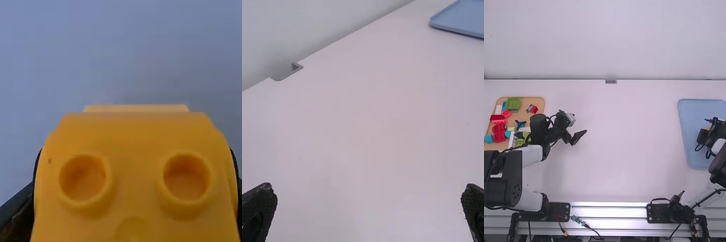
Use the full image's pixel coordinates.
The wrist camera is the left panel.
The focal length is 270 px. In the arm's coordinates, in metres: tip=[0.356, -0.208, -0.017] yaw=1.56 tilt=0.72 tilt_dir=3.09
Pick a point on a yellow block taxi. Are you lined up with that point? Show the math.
Yellow block taxi: at (133, 229)
Spot straight below the gripper: (137, 192)
Gap right in the picture: about -0.002 m
Gap up in the picture: about -0.004 m
Picture right, in the arm's axes = (cos(yaw), sin(yaw)) = (cos(1.56), sin(1.56)) = (0.011, 1.000)
Picture up, in the arm's axes = (-sin(yaw), cos(yaw)) = (-1.000, 0.011)
Move = gap right * picture right + gap up * picture up = -0.002 * (0.011, 1.000) + (-0.004) * (-1.000, 0.011) = (0.004, -0.002) m
New position = tip + move = (0.356, -0.208) + (0.004, -0.002) = (0.360, -0.210) m
Length of the move = sqrt(0.004^2 + (-0.002)^2) = 0.004 m
Lined up (within 0.02 m)? 0.004 < 0.02, so yes
